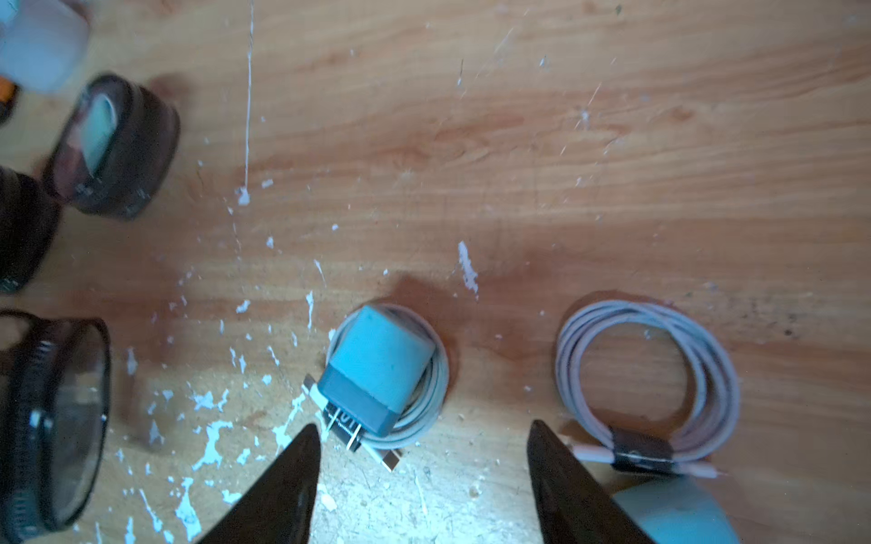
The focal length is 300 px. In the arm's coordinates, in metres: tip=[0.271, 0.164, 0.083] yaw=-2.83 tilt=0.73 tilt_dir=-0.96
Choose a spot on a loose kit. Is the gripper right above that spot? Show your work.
Loose kit: pixel (377, 371)
Where the gripper would land: (462, 399)
Offset right in the image ≈ -0.034 m
Offset up in the image ≈ 0.015 m
Image right, in the arm's axes = (cos(yaw), sin(yaw)) = (cos(-2.83), sin(-2.83)) = (-0.952, -0.307)
Image up, in the arm's axes = (-sin(yaw), cos(yaw)) = (0.307, -0.952)
Move = offset right × image right + offset up × image up = -0.034 × (-0.952, -0.307) + 0.015 × (0.307, -0.952) = (0.037, -0.004) m
New position = tip + move = (0.271, 0.164) + (0.037, -0.004) = (0.308, 0.160) m
Length of the move = √(0.037² + (-0.004)²) = 0.037 m
Lined up (within 0.02 m)? 0.037 ≥ 0.02, so no
